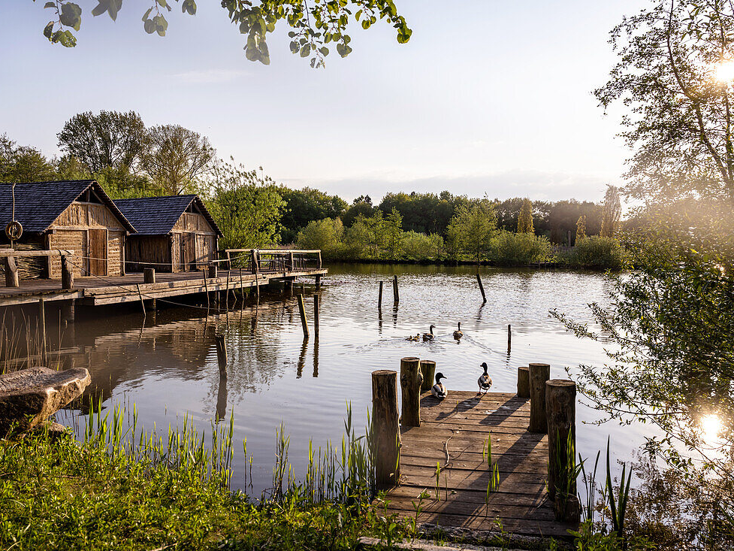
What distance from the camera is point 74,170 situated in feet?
173

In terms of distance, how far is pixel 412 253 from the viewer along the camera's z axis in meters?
73.1

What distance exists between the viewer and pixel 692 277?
18.0 feet

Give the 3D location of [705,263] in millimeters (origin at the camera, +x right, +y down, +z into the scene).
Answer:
(3759, -132, 5453)

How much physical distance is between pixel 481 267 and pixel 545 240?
34.6ft

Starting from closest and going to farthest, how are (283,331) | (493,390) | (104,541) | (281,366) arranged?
(104,541) → (493,390) → (281,366) → (283,331)

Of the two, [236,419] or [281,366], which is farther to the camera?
[281,366]

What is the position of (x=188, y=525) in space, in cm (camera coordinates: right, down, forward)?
(-175, 245, 473)

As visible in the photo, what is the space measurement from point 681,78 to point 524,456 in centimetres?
605

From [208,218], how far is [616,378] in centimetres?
3203

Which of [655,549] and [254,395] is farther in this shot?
[254,395]

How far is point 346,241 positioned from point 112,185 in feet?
109

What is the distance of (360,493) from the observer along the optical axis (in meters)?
5.67

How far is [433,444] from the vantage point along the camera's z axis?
7.37 metres

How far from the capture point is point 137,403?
11.5m

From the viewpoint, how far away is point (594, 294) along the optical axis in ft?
115

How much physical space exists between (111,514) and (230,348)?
13.6 metres

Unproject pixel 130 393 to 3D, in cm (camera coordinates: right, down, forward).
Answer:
(-591, 295, 1208)

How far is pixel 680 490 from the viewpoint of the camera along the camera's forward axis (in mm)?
7557

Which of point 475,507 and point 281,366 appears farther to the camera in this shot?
point 281,366

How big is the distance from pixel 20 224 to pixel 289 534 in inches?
878

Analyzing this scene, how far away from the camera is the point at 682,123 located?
23.8 ft

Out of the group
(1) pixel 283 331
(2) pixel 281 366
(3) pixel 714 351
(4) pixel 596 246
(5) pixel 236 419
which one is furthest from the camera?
(4) pixel 596 246
